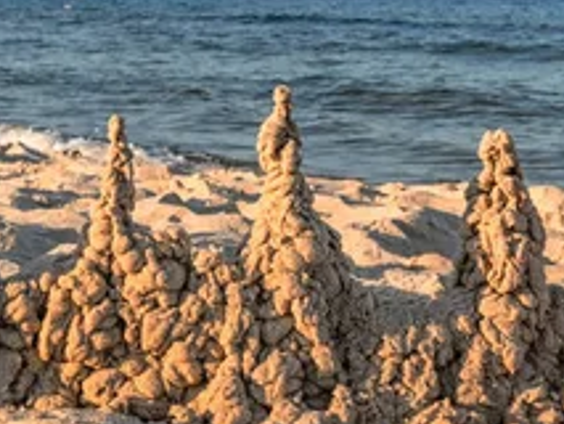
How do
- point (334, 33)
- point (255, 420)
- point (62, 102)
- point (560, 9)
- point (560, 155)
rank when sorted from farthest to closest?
1. point (560, 9)
2. point (334, 33)
3. point (62, 102)
4. point (560, 155)
5. point (255, 420)

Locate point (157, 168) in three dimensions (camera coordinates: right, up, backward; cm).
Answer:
(-131, 46, -1203)

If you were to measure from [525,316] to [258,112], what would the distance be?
16244mm

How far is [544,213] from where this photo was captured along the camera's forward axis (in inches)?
390

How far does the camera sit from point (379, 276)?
21.3 feet

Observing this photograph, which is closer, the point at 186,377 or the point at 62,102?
the point at 186,377

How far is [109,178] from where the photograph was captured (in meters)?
4.08

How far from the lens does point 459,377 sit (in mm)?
4082

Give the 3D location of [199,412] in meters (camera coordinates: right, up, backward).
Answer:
(-0.28, -0.67, -3.92)

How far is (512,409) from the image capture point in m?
4.07

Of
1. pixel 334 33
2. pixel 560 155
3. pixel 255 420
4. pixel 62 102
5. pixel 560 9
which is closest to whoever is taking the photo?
pixel 255 420

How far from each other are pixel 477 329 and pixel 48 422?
1514mm

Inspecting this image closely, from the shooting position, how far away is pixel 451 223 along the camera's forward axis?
8823 mm

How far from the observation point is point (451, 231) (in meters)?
8.51

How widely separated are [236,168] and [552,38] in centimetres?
3140

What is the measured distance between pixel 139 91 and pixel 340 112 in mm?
5053

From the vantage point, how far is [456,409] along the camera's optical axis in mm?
4032

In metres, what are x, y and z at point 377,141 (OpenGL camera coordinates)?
(1.40, 1.04, -17.02)

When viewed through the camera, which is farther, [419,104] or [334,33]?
[334,33]

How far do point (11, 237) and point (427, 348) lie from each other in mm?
3978

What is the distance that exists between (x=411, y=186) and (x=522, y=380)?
772 cm

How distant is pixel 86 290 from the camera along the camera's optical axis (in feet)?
13.1

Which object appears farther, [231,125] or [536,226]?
[231,125]
